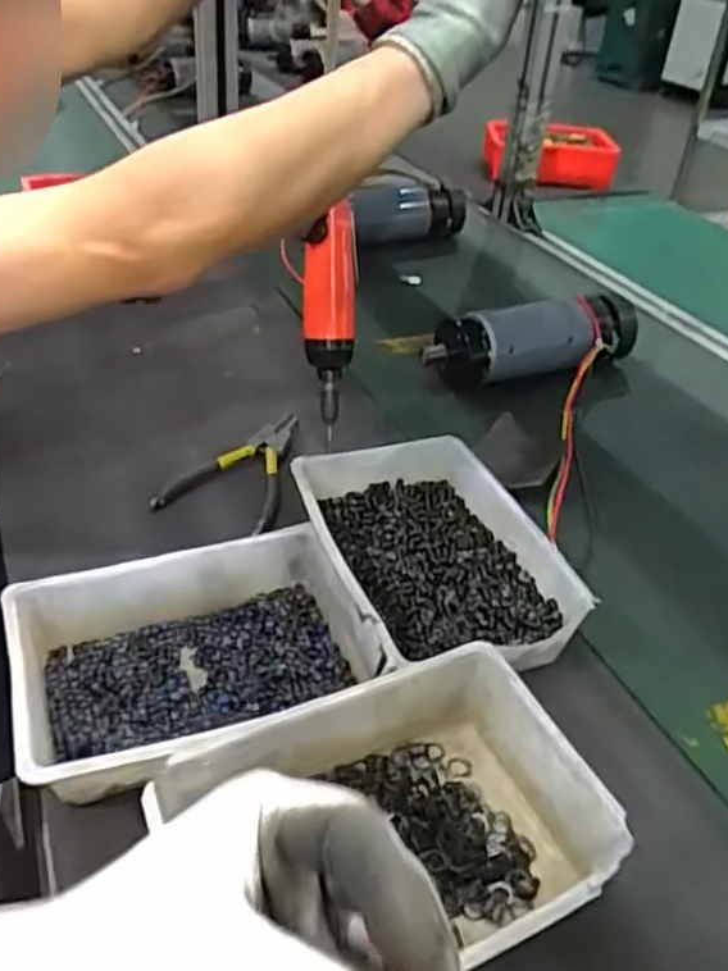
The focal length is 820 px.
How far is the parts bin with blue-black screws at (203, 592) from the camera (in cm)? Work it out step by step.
Edge pixels: (12, 713), (379, 637)
Actual size ≈ 22.1 cm
Size in the image = sqrt((379 - 12)^2 + (713 - 637)^2) = 375 px
Distance = focal length * actual size / size in the image = 820 * 22.1 / 375 = 48.3 cm
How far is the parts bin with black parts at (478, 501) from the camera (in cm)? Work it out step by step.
Edge pixels: (366, 448), (523, 670)
Actual size ≈ 18.8 cm
Size in the image = sqrt((523 - 366)^2 + (670 - 448)^2) = 272 px
Distance = focal length * actual size / size in the image = 820 * 18.8 / 272 = 56.7 cm
